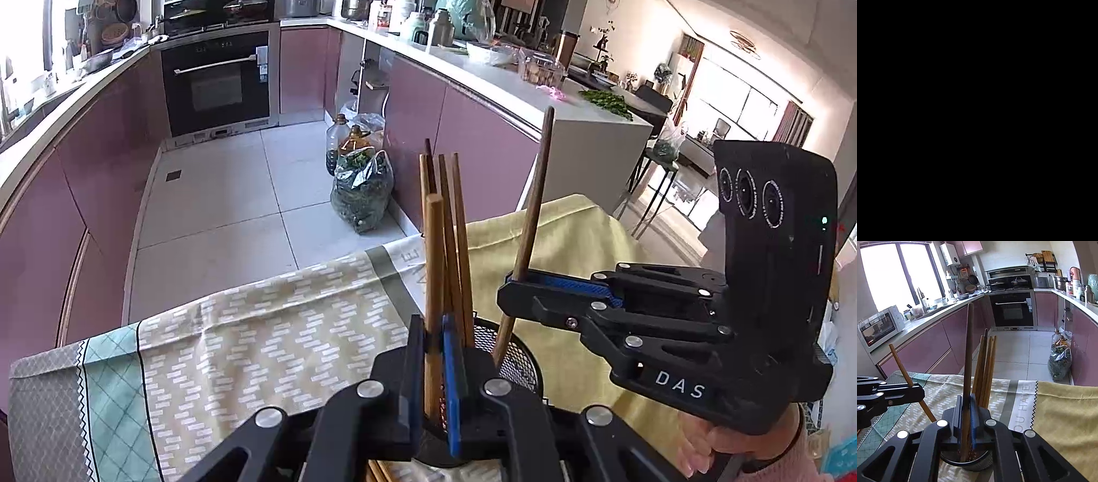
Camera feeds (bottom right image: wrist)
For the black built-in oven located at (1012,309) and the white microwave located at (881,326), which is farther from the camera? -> The black built-in oven, I'd say.
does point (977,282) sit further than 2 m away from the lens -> Yep.
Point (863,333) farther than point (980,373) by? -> Depth difference is 0.47 m.
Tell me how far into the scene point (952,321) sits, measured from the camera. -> It's 1.32 m away.
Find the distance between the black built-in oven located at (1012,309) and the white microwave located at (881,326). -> ~2.06 m
